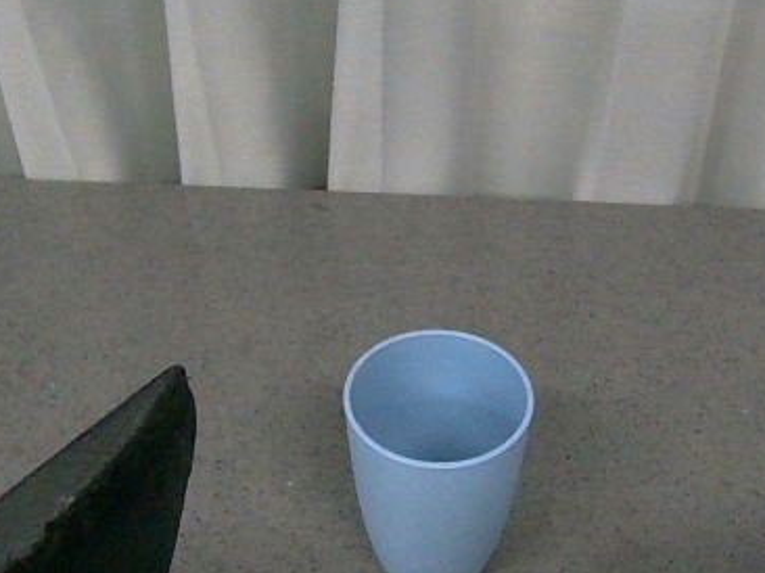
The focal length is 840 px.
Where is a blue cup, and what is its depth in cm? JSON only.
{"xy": [439, 402], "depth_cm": 39.3}
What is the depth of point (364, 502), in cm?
35.2
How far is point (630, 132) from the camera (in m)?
0.648
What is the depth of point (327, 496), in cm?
42.4
